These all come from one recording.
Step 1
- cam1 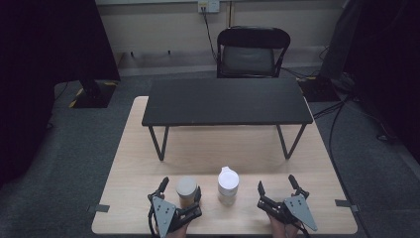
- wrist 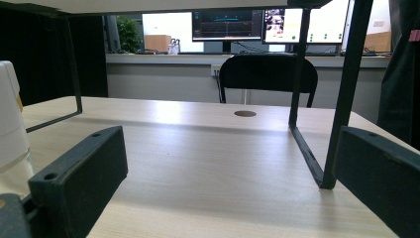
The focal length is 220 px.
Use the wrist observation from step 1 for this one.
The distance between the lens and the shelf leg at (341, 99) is 0.246m.
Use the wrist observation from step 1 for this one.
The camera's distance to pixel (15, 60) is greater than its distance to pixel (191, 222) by 1.021m.
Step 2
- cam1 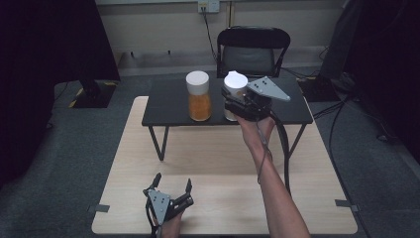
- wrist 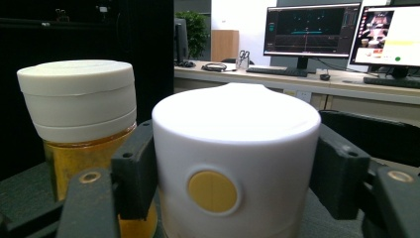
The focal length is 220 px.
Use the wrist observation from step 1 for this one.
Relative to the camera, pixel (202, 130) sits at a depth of 0.460m.
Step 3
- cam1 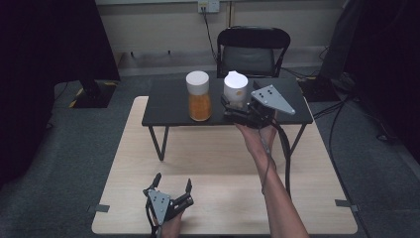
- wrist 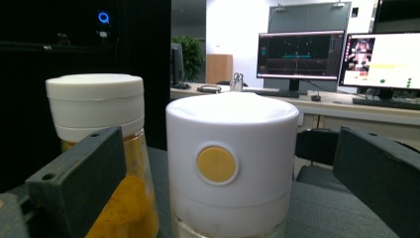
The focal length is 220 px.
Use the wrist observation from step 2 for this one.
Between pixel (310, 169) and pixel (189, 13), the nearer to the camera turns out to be pixel (310, 169).
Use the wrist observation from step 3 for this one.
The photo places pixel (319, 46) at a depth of 1.551m.
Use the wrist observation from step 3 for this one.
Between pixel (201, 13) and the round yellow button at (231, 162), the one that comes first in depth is the round yellow button at (231, 162).
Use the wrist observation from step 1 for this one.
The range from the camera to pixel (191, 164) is 0.325m.
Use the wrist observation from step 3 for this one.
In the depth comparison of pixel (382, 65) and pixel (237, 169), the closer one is pixel (237, 169).
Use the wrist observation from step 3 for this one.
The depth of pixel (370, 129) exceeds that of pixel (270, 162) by 1.172m.
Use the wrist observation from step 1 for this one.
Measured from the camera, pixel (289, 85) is 0.947m away.
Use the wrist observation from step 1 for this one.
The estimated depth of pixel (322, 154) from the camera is 0.372m.
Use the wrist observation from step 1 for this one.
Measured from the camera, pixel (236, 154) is 0.359m away.
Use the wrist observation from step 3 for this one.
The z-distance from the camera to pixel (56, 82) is 0.137m.
